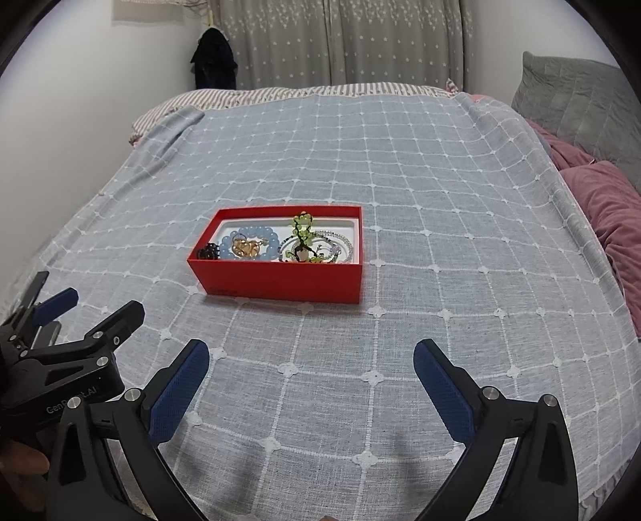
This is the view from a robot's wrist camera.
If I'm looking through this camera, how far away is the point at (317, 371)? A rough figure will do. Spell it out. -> Twenty centimetres.
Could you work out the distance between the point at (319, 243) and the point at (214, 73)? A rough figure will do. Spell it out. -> Two hundred seventy-five centimetres.
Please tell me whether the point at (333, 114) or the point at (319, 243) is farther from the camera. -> The point at (333, 114).
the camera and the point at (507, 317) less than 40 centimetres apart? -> Yes.
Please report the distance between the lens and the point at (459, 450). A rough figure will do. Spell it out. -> Thirteen centimetres.
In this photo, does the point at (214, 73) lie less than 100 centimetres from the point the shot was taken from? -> No.
